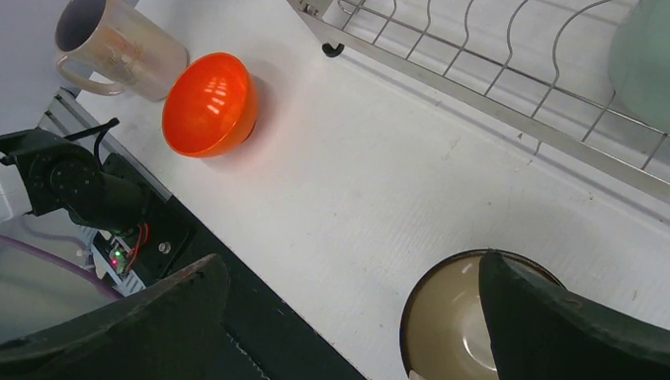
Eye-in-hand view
Input: Quick one: depth of point (99, 361)?
A: 3.0 inches B: 5.4 inches
Output: A
Input: In this picture, how far from the camera is the pale mug near (114, 44)?
A: 36.4 inches B: 18.9 inches C: 9.8 inches D: 69.9 inches
Output: B
Input: Looking at this photo, what's the depth of point (232, 8)?
A: 10.5 inches B: 45.7 inches C: 21.9 inches
Output: C
Input: So how far away from us is point (74, 364) in this picture?
A: 4.5 inches B: 7.4 inches C: 2.7 inches D: 1.6 inches
Output: C
Input: Find the depth of point (323, 351).
A: 23.8 inches B: 8.7 inches C: 14.4 inches
Output: C
Input: Need the closer of point (244, 39) and point (314, 228) to the camera.
A: point (314, 228) B: point (244, 39)
Output: A
Input: Please tell me the depth of point (190, 341) as seen from the camera.
A: 2.6 inches B: 1.5 inches C: 4.5 inches D: 7.9 inches
Output: C
Input: Estimate the real-world distance between the pale mug near (114, 44) and point (232, 8).
A: 6.0 inches B: 3.3 inches
Output: A
